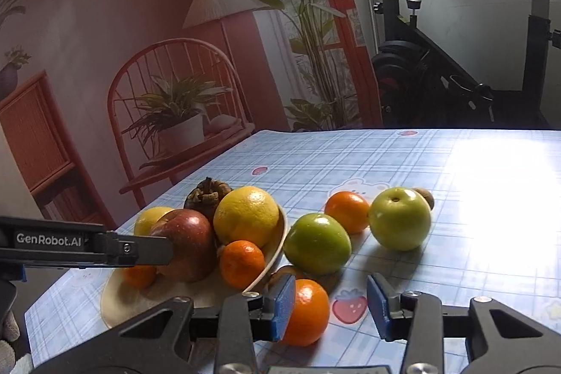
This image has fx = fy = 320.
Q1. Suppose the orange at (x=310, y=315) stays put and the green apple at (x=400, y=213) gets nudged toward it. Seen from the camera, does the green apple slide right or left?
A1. Left.

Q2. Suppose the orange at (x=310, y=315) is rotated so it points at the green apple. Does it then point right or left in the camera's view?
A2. Right.

